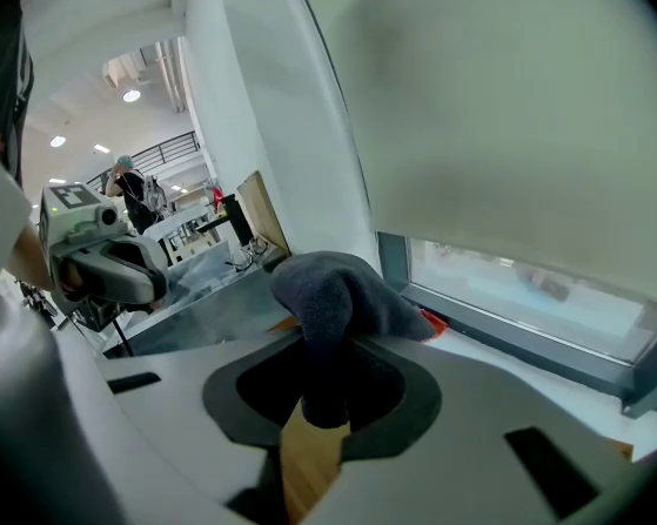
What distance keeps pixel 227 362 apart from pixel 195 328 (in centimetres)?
36.0

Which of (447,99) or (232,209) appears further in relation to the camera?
(232,209)

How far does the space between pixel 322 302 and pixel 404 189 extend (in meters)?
0.342

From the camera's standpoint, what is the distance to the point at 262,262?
1.255ft

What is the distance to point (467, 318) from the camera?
47.5 centimetres

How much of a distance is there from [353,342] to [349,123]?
471mm

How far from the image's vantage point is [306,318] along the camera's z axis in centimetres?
10.1

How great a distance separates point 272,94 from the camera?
265 mm

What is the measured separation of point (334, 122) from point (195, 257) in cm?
72.3

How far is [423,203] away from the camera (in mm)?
320

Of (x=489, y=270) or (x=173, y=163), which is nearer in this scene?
(x=489, y=270)

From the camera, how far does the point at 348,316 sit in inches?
3.95

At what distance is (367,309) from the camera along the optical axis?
106mm

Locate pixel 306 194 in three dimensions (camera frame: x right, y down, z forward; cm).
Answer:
(-5.1, -15.4, 38.0)

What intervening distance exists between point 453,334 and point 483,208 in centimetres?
44.2

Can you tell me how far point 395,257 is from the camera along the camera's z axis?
588 millimetres

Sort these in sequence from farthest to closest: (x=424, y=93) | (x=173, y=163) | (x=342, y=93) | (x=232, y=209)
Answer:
(x=173, y=163), (x=232, y=209), (x=342, y=93), (x=424, y=93)

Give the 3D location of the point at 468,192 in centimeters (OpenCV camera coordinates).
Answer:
(23.7, -11.3, 23.6)

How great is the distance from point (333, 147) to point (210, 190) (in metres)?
5.148

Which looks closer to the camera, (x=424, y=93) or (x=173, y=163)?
(x=424, y=93)

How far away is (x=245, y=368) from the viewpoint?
0.216 feet

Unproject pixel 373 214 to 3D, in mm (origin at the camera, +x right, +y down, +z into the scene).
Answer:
(121, -129, 457)

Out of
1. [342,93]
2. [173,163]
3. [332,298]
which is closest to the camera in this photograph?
[332,298]
